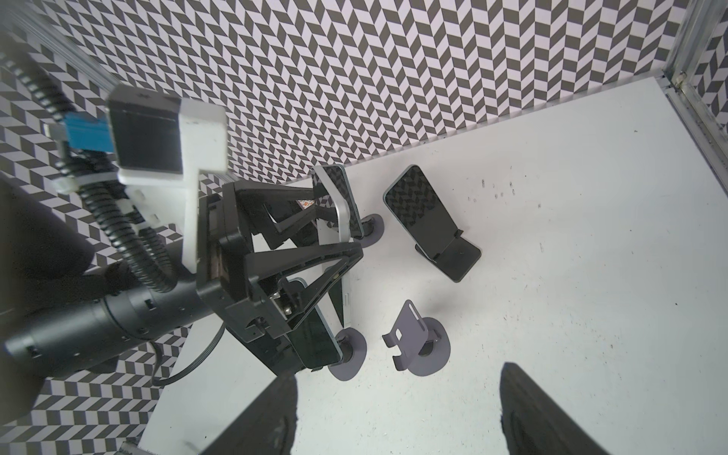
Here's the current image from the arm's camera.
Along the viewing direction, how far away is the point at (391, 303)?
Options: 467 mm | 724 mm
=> 467 mm
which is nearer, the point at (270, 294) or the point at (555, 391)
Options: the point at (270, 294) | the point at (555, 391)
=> the point at (270, 294)
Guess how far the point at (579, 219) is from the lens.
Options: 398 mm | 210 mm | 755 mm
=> 398 mm
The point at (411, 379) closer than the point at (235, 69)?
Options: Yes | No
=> Yes
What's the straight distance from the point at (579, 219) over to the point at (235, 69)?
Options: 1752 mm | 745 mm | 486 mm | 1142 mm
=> 745 mm
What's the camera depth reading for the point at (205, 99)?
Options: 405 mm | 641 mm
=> 641 mm
